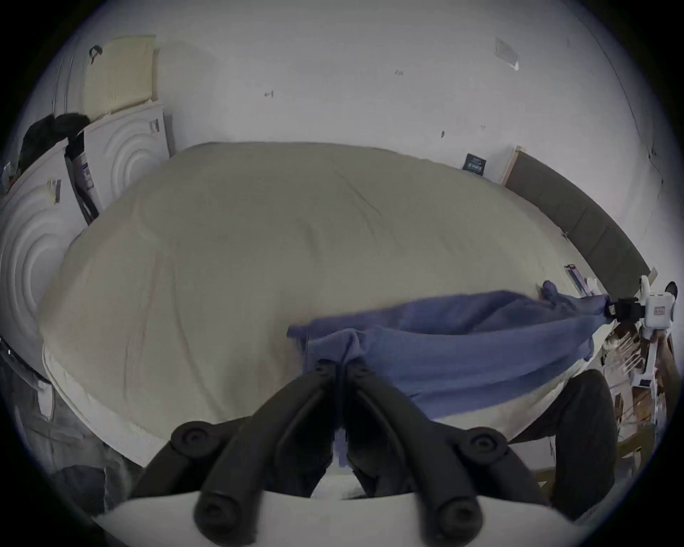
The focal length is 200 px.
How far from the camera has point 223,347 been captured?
6.98 inches

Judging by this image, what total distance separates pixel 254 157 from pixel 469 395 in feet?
2.670

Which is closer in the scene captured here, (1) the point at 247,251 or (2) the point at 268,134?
(1) the point at 247,251

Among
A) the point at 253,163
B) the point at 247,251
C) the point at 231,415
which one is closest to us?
the point at 231,415

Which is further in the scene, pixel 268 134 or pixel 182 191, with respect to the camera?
pixel 268 134

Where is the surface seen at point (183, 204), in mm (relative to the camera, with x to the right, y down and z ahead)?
(-360, -159, 347)

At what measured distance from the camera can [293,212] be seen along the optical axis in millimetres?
353

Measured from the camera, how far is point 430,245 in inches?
13.46

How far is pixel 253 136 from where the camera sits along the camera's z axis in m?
0.864

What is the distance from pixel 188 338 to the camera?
0.175 meters

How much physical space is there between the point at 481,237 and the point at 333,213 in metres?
0.356

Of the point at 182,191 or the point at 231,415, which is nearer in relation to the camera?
the point at 231,415

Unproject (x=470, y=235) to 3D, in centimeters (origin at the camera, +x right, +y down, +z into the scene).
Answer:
(29.3, -8.9, 40.0)

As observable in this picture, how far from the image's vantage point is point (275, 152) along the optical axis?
65.7 centimetres

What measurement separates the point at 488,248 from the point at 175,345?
0.572m

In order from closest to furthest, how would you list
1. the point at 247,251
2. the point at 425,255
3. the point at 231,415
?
the point at 231,415 → the point at 247,251 → the point at 425,255

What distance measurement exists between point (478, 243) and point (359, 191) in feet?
0.992

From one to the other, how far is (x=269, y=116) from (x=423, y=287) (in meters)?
1.111

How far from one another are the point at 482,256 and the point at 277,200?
0.437 meters

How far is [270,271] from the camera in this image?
0.254 metres

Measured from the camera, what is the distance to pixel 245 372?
0.165 meters

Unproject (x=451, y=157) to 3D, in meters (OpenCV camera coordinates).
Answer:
(0.682, -0.732, 1.016)

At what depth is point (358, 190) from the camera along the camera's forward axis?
17.95 inches
